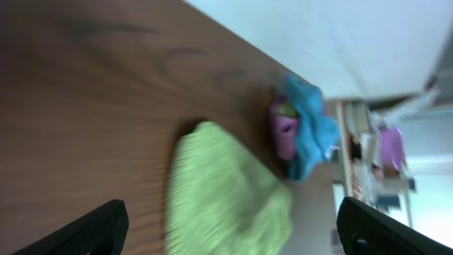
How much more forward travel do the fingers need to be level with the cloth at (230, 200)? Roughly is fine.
About 19 cm along the axis.

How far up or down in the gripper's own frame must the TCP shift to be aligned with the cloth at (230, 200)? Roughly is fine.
You'd move 18 cm down.

